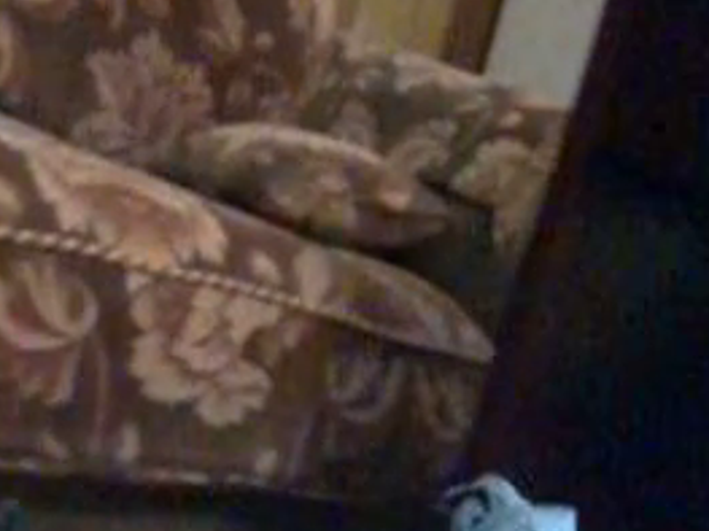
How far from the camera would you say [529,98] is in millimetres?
1600

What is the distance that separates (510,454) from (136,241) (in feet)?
1.27

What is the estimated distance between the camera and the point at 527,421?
2.534 ft

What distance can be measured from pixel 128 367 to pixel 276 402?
0.663ft

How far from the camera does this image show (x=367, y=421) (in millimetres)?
1115

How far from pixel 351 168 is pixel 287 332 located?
0.38 metres

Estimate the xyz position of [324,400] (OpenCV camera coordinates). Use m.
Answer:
(-0.040, 0.120, 1.062)

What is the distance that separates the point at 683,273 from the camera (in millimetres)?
728

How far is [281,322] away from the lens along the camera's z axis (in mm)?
1003

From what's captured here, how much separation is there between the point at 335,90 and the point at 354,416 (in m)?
0.83

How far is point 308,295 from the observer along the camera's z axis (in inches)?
41.08

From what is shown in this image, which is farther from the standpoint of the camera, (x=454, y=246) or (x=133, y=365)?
(x=454, y=246)

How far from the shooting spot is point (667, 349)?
734 millimetres

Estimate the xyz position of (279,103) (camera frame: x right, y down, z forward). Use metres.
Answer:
(-0.157, -0.244, 1.759)

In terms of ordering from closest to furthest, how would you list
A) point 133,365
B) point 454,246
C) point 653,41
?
point 653,41
point 133,365
point 454,246

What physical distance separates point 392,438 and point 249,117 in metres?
0.71

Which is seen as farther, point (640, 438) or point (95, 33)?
point (95, 33)

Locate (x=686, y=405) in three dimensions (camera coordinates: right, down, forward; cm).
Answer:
(24.6, 8.0, 73.4)

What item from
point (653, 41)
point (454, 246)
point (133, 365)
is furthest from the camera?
point (454, 246)

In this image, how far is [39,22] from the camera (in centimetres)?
137.0

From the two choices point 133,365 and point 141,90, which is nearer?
point 133,365

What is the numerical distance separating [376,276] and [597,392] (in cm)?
46.3

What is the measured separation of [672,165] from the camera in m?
0.71
